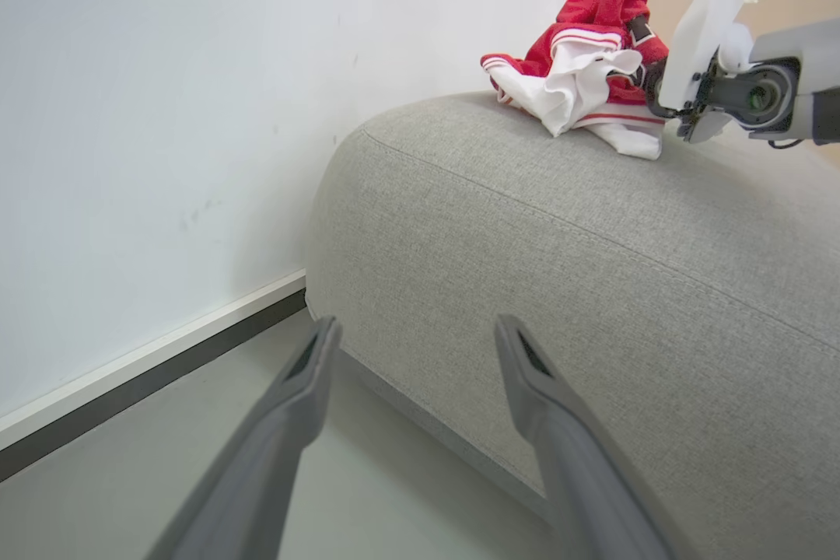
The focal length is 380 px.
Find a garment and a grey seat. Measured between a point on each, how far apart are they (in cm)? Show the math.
Garment: pixel (575, 80), depth ≈ 28.8 cm
Grey seat: pixel (696, 271), depth ≈ 22.9 cm
Gap across the image ≈ 15.8 cm
Depth gap = 28.8 - 22.9 = 5.9 cm
Distance = sqrt(gap across the image^2 + depth gap^2) = sqrt(15.8^2 + 5.9^2) = 16.9 cm
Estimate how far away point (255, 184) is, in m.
0.441
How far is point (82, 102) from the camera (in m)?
0.278
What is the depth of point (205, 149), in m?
0.373
